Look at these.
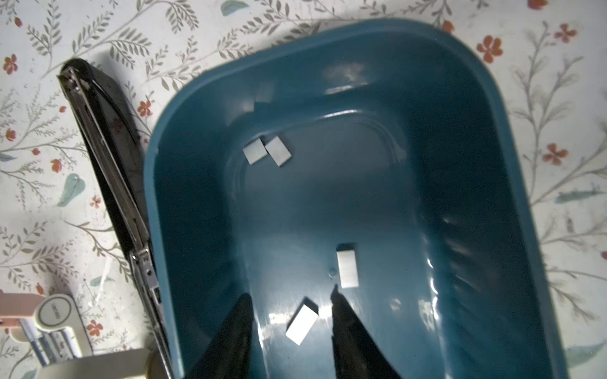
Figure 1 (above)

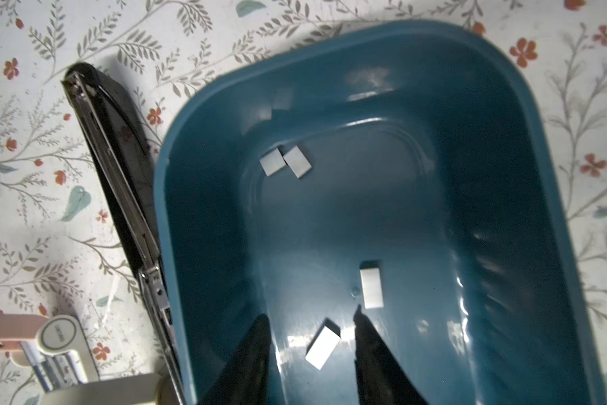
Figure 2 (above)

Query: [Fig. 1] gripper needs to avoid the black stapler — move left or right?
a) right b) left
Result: a
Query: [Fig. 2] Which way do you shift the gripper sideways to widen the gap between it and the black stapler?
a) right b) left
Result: a
